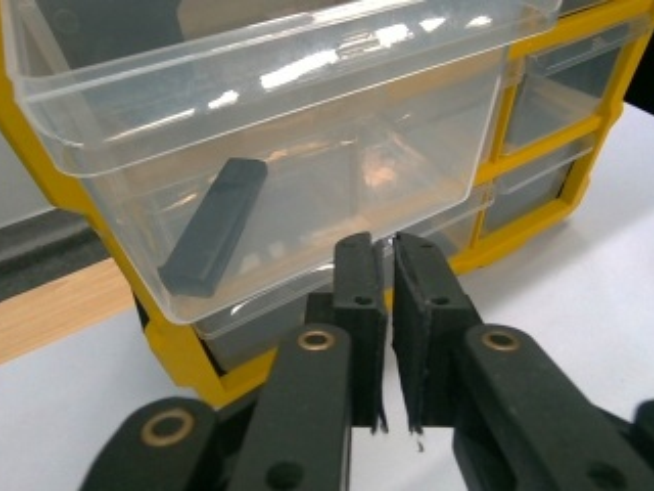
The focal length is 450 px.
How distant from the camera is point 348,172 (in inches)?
5.19

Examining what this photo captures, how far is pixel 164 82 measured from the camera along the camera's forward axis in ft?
0.25

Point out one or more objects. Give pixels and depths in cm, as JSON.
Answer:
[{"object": "flat black bar", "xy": [213, 228], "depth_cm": 12.0}]

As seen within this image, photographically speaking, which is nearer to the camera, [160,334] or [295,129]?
[295,129]

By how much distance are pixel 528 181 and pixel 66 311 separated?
1.432 ft

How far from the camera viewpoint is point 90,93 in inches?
2.80

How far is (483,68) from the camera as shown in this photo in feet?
0.40

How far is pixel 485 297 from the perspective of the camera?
1.273ft

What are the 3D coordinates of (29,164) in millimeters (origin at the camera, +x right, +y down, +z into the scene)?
(-105, -28, 158)

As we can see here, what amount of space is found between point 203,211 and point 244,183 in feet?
0.04

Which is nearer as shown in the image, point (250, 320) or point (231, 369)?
point (250, 320)

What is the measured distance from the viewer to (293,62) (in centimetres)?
8.3

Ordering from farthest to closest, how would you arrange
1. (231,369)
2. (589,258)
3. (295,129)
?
(589,258) → (231,369) → (295,129)

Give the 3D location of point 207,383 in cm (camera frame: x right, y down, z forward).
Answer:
(-8.0, 9.2, 29.8)

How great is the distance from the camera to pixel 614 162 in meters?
0.50

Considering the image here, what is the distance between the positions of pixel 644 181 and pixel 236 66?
546mm

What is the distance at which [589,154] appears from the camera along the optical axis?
38.6cm

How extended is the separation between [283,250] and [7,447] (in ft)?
1.06
